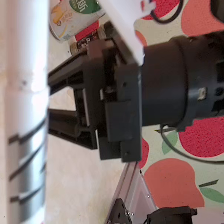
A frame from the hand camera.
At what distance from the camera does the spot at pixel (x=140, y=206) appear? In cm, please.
68.1 centimetres
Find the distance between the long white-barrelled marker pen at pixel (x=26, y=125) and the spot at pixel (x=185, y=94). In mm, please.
152 millimetres
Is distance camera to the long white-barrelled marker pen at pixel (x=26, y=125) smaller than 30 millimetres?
No
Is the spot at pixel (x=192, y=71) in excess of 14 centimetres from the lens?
Yes
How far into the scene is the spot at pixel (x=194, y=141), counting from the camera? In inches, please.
28.7 inches
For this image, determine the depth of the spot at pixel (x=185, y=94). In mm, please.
193 millimetres
